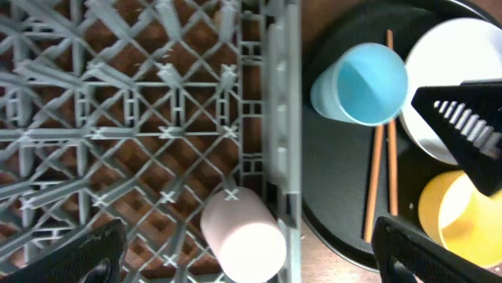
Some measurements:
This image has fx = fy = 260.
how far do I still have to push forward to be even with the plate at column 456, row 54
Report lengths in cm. 29.0cm
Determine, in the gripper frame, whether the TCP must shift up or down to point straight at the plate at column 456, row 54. up
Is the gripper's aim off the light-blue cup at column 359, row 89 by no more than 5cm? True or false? false
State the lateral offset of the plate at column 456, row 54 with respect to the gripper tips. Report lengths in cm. 27.8cm right
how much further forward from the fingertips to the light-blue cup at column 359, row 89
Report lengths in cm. 21.3cm
